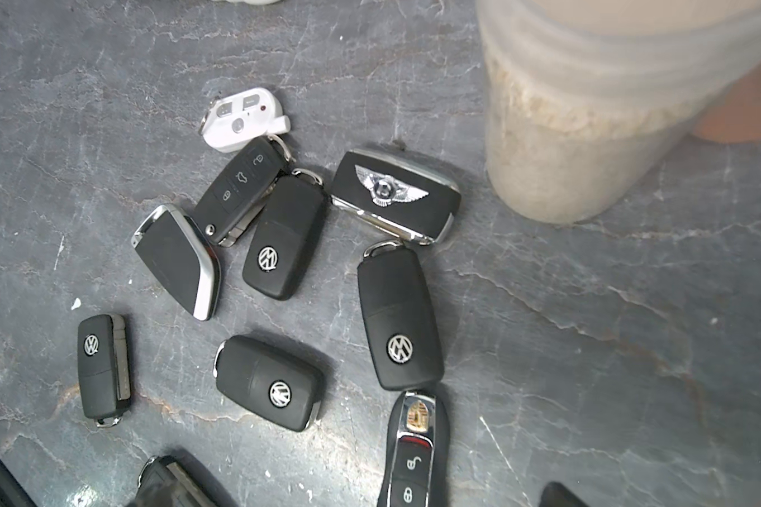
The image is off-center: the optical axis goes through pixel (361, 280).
In mm, what are the coordinates of the translucent cup in a camera-aligned frame (x right, y down, z forward) whose origin is the gripper's fingertip point?

(49, -85, -18)

Starting at the gripper's fingertips, how far do you go along each camera axis (x right, y down, z forward) to get to the black key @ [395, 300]? Answer in mm as x, y, z.

(18, -41, 85)

